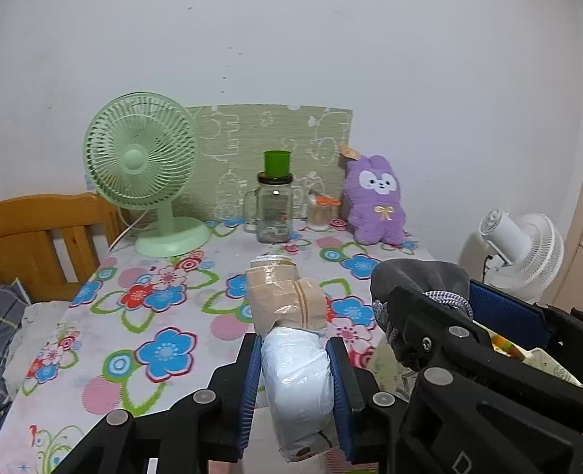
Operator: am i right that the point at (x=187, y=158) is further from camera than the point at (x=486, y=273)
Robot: no
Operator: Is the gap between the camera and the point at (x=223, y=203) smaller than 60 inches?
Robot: yes
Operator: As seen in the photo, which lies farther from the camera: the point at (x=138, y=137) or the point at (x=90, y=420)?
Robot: the point at (x=138, y=137)
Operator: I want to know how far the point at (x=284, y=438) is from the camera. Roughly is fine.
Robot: about 4 inches
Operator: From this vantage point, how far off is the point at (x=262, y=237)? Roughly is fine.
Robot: about 24 inches
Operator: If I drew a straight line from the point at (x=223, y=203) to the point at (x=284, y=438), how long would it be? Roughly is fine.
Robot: about 26 inches
